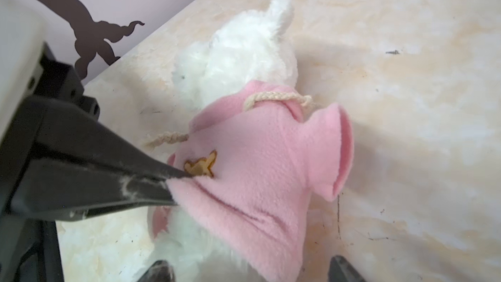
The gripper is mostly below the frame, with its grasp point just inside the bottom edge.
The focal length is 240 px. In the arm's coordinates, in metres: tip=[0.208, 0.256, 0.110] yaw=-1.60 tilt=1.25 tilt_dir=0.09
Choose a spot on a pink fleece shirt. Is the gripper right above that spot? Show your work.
Pink fleece shirt: at (282, 158)
Going straight down, the gripper lands at: (257, 281)
Offset right in the image ~ 0.020 m
Offset up in the image ~ 0.051 m
Image right, in the arm's axes = (cos(yaw), sin(yaw)) = (cos(-1.60), sin(-1.60)) = (-0.029, -1.000)
Image up, in the arm's axes = (-sin(yaw), cos(yaw)) = (1.000, -0.029)
Move = offset right * image right + offset up * image up = 0.020 * (-0.029, -1.000) + 0.051 * (1.000, -0.029) = (0.050, -0.021) m
Target = tip + move = (0.208, 0.256) + (0.050, -0.021) = (0.258, 0.235) m
Length of the move = sqrt(0.050**2 + (-0.021)**2) = 0.054 m
Lined up (within 0.02 m)? 0.054 >= 0.02, so no
